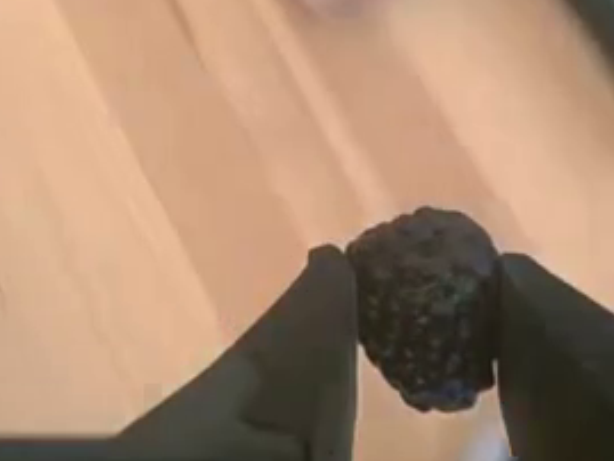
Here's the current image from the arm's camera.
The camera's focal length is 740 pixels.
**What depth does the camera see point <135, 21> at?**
35 centimetres.

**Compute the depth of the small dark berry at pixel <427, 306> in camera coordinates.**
10 centimetres.

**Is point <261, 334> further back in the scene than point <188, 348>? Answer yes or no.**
No.

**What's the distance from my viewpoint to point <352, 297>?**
9 centimetres.

